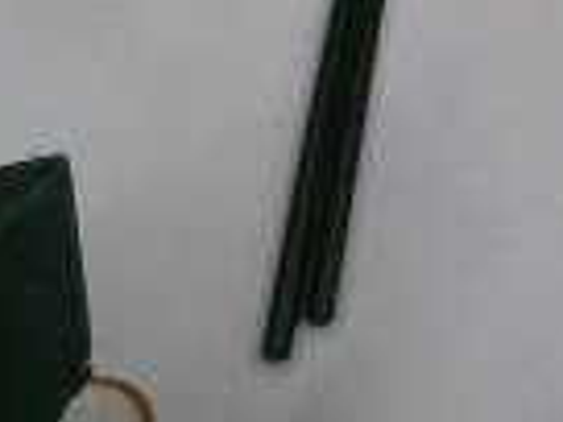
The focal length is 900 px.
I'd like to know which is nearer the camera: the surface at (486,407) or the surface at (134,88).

the surface at (486,407)

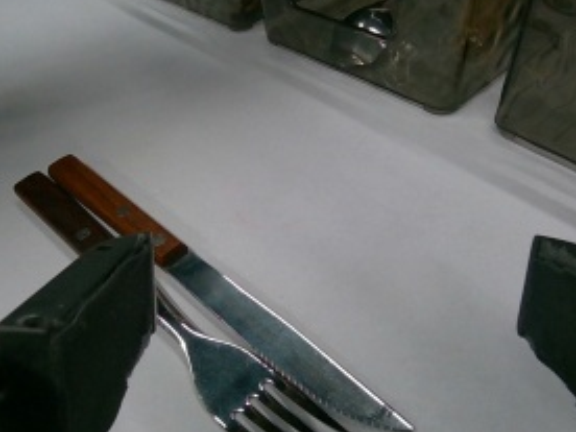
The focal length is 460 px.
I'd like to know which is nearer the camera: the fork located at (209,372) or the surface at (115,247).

the surface at (115,247)

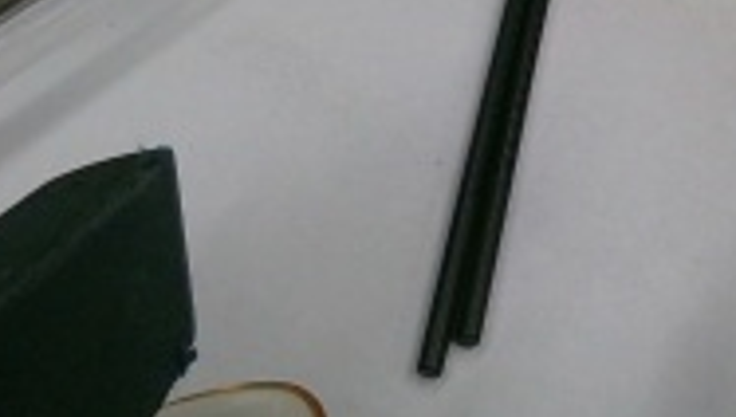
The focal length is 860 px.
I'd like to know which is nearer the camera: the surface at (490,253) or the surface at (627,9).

the surface at (490,253)

